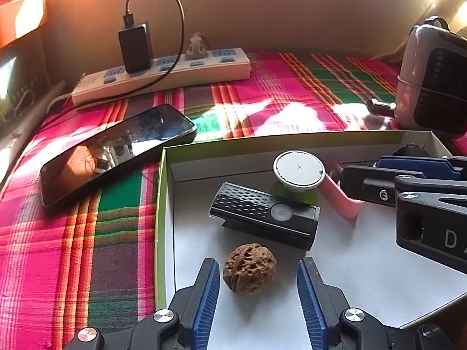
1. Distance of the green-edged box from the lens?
approx. 144mm
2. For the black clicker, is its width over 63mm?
no
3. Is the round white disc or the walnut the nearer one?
the walnut
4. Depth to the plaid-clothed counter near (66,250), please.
approx. 154mm
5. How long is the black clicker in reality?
approx. 64mm
